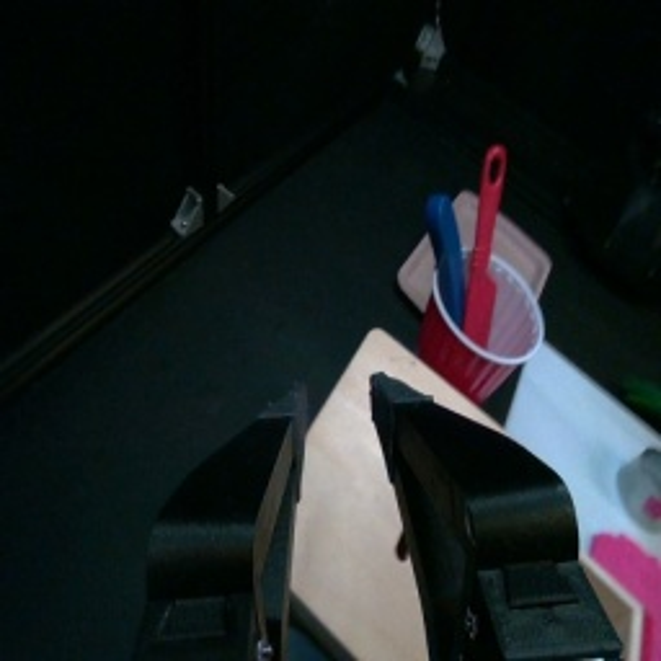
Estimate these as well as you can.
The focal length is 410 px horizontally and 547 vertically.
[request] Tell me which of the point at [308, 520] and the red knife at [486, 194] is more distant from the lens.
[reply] The red knife at [486, 194] is the more distant one.
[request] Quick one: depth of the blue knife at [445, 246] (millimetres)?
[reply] 361 millimetres from the camera.
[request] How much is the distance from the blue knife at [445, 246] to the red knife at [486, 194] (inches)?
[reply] Looks like 2.2 inches.
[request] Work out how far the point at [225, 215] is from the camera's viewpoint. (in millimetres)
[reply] Roughly 495 millimetres.
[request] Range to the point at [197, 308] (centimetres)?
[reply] 43.1 centimetres, roughly.
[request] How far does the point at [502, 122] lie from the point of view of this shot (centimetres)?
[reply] Approximately 80.6 centimetres.
